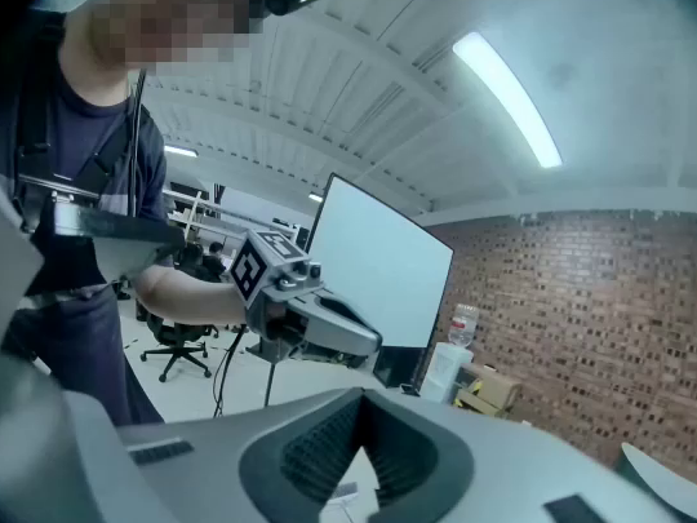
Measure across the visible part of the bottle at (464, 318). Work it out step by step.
True span ~ 42.8 cm
Endpoints: (458, 345), (468, 304)
Span in pixels = sqrt((468 - 458)**2 + (345 - 304)**2) = 42 px
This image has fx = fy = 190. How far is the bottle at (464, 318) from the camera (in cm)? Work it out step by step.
Depth = focal length * true span / span in pixels = 190 * 42.8 / 42 = 193.6 cm
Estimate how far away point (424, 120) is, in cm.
154.3
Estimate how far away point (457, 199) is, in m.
2.690
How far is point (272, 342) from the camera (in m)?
0.212
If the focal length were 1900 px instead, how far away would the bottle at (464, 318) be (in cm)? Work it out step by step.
Depth = focal length * true span / span in pixels = 1900 * 42.8 / 42 = 1936.2 cm
